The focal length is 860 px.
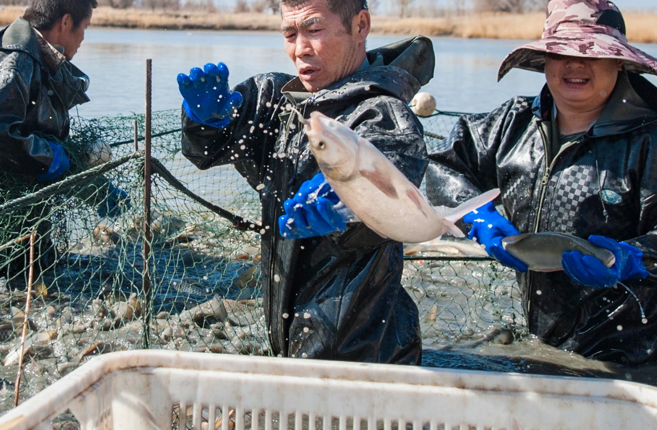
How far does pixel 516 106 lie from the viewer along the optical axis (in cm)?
393

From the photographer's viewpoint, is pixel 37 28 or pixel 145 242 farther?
pixel 37 28

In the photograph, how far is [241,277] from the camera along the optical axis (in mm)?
5767

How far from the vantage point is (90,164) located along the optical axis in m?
5.52

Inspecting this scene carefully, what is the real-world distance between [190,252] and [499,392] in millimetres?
4383

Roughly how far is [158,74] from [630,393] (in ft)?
66.9

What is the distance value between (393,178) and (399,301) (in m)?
0.85

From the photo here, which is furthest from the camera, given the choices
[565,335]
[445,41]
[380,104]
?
[445,41]

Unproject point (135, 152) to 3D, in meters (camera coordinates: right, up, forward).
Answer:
(-1.06, 0.34, 4.70)

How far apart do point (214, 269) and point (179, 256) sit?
4.39 feet

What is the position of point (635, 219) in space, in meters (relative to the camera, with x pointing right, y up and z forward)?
(1.25, -0.02, 3.59)

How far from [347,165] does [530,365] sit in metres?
2.47

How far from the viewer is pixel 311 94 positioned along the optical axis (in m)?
3.28

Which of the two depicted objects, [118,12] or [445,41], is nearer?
[445,41]

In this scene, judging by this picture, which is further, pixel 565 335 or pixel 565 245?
pixel 565 335

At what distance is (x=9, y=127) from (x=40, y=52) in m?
0.63

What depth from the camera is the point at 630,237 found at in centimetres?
361

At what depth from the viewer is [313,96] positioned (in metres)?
3.16

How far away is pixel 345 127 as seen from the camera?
2501mm

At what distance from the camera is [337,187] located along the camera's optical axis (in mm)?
2529

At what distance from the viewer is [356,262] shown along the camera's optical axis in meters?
3.16

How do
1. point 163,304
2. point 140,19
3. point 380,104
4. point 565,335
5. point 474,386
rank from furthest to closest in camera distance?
point 140,19, point 163,304, point 565,335, point 380,104, point 474,386

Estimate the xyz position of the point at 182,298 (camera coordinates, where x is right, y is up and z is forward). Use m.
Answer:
(-0.95, -0.54, 5.59)
